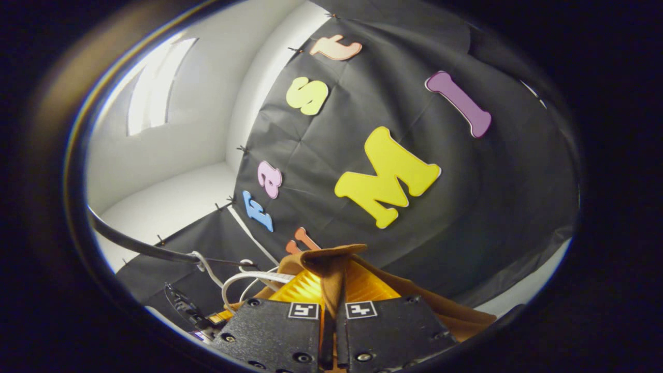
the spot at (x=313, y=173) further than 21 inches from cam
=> Yes
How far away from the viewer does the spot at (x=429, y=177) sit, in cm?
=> About 47.0 centimetres
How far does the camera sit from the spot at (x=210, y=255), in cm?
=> About 79.4 centimetres
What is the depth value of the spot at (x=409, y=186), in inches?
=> About 20.2 inches
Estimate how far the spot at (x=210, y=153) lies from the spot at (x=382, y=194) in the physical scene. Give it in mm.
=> About 2213 millimetres
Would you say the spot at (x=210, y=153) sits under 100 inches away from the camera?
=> Yes
